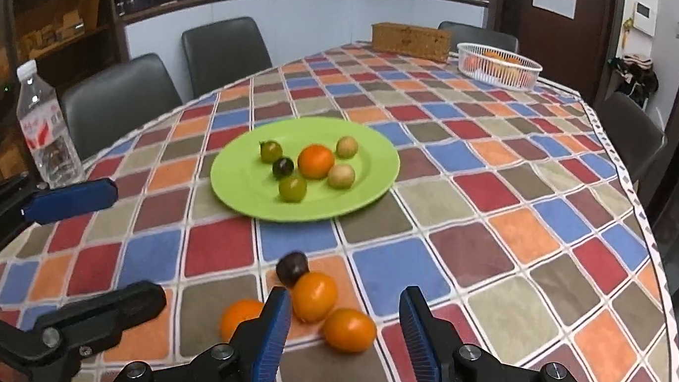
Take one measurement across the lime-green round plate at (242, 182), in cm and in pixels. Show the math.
Real size ≈ 21.6 cm
Edge pixels: (210, 176), (399, 162)
Apparent size = √((399 - 210)² + (176 - 162)²) = 190 px
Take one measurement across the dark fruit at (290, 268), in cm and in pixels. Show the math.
Real size ≈ 2.8 cm
Edge pixels: (279, 279), (305, 255)
Apparent size = √((305 - 279)² + (279 - 255)²) = 35 px
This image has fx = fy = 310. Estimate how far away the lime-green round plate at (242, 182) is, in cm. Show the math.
Distance = focal length × real size / apparent size = 310 × 21.6 / 190 = 35.2 cm
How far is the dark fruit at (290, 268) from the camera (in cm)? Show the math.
Distance = focal length × real size / apparent size = 310 × 2.8 / 35 = 24.8 cm
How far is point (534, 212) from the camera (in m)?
0.310
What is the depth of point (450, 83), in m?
0.665
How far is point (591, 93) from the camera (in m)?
1.620
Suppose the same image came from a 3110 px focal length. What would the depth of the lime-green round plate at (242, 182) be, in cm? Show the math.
Distance = focal length × real size / apparent size = 3110 × 21.6 / 190 = 353.6 cm
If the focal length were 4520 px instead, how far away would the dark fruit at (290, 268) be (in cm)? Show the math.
Distance = focal length × real size / apparent size = 4520 × 2.8 / 35 = 361.6 cm
